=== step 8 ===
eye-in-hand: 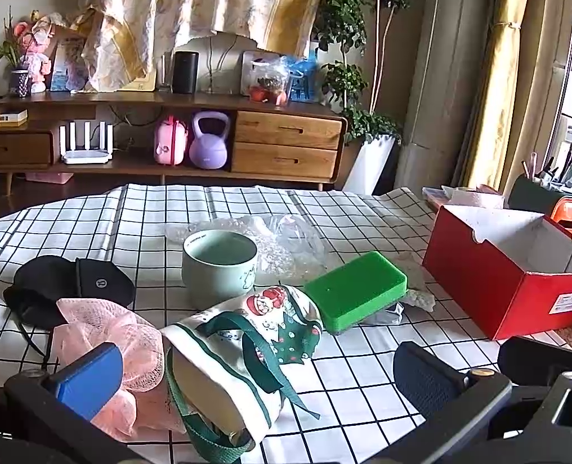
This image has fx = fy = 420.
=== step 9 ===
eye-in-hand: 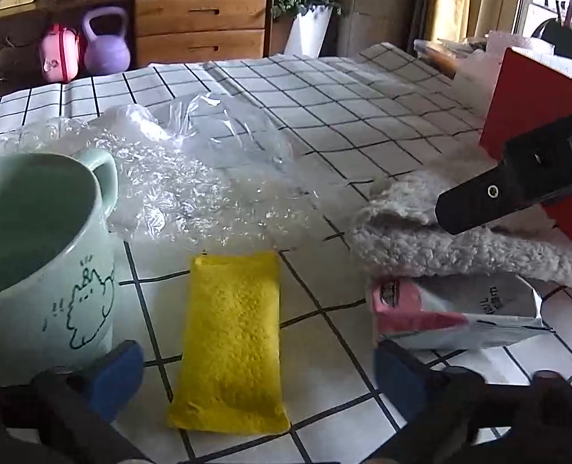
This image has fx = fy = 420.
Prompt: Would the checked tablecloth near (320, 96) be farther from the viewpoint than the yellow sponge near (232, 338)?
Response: Yes

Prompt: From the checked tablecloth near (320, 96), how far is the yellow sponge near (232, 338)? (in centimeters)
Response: My estimate is 32.2 cm.

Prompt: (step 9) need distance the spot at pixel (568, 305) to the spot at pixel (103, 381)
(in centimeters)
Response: Looks like 24.1 cm.

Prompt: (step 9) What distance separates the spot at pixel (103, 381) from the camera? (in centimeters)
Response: I'd say 10.2 cm.

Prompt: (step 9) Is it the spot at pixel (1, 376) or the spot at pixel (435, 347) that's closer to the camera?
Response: It's the spot at pixel (1, 376).

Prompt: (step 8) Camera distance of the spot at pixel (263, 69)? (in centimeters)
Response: That's 182.6 cm.

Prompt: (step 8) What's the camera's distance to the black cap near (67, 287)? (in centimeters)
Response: Around 43.5 cm.

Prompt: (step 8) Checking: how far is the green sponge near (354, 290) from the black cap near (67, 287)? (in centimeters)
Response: 32.9 cm

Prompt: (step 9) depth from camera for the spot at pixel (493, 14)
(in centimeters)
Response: Roughly 143.4 cm from the viewpoint.

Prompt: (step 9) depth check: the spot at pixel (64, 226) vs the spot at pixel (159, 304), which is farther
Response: The spot at pixel (159, 304) is more distant.

